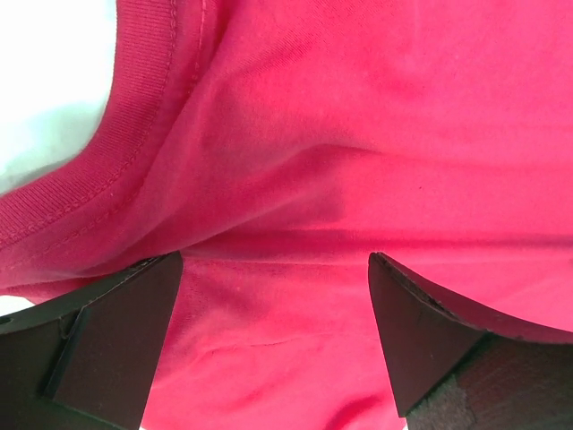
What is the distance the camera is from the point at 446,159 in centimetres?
17.7

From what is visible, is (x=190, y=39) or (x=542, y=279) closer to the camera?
(x=190, y=39)

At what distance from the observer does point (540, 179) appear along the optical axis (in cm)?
21.1

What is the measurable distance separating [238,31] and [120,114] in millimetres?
48

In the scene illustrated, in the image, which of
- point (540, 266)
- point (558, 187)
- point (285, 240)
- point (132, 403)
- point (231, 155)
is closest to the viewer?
point (132, 403)

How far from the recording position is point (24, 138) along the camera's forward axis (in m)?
0.11

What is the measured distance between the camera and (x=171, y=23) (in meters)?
0.11

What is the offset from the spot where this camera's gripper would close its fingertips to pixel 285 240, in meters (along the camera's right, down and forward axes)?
(0.005, -0.007, 0.016)

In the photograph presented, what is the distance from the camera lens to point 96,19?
106mm

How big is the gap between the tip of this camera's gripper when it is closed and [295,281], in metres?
0.03

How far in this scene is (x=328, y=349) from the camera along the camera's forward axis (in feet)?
0.71

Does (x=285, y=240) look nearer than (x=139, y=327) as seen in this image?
No

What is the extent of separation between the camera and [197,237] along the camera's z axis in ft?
0.47

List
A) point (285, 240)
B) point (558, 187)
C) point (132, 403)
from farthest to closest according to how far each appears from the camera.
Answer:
point (558, 187), point (285, 240), point (132, 403)

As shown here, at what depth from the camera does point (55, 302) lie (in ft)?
0.29

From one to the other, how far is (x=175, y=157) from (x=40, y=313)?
6.6 cm

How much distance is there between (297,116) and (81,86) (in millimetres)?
74

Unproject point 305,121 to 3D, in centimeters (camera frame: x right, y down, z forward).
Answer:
(0.8, -3.7, 13.5)

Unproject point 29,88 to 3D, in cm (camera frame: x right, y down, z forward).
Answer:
(-8.0, -4.1, 10.9)

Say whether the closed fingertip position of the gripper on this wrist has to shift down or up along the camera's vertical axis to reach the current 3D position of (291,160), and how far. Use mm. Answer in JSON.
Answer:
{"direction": "up", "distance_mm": 41}

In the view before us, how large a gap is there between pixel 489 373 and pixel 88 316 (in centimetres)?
8.5

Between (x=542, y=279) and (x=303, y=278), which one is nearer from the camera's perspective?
(x=303, y=278)

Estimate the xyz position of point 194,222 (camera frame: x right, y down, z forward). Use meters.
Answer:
(-0.036, 0.001, 0.140)

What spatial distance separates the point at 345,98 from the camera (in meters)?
0.14

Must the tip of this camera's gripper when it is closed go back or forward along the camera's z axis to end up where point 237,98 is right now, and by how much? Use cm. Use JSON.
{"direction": "back", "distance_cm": 2.3}

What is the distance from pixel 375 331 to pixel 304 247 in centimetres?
8.7

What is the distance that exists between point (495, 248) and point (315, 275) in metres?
0.13
